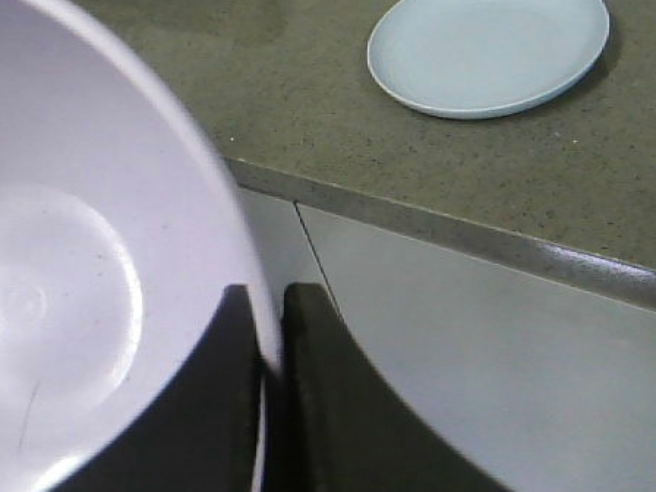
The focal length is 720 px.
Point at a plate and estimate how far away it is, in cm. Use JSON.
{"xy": [486, 43], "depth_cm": 72.7}
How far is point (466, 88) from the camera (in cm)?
69.0
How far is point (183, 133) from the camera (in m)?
0.122
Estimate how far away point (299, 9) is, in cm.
89.1
